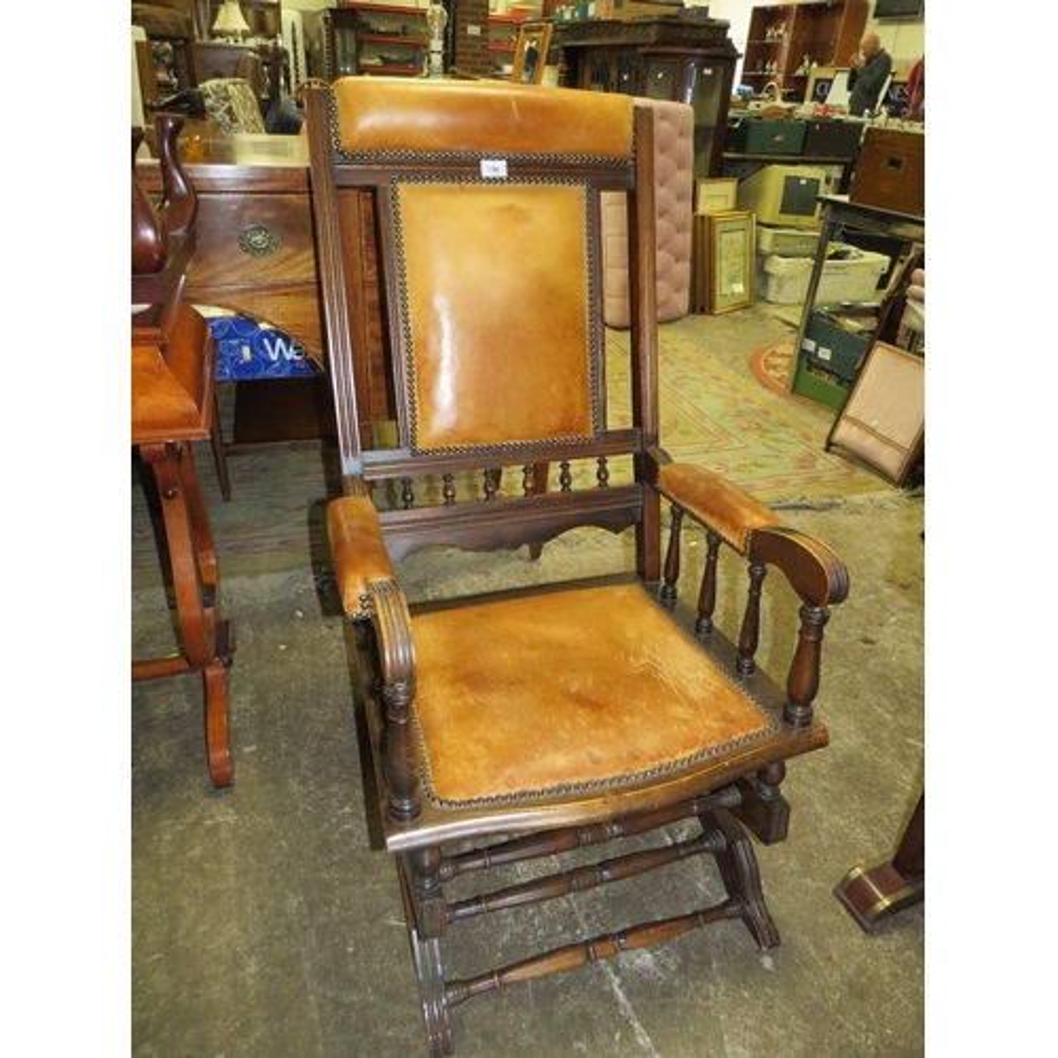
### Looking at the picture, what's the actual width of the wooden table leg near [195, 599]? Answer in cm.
7 cm

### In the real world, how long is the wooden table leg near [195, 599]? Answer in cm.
59 cm

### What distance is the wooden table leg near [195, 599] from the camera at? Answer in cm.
166 cm

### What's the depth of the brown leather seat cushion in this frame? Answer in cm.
141 cm

